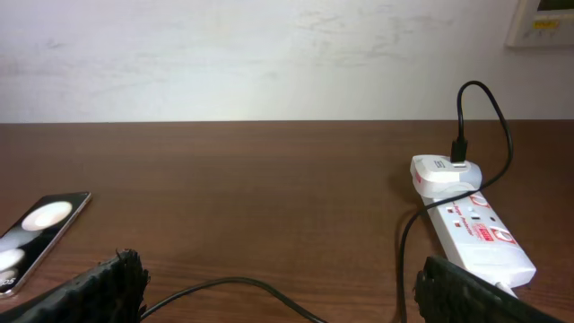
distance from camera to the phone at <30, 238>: 13.7 inches
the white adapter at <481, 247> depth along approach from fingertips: 5.8 inches
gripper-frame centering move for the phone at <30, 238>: left 12.1 inches; down 6.3 inches
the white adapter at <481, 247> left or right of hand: right
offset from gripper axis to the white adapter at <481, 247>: right 7.4 inches; down 4.7 inches
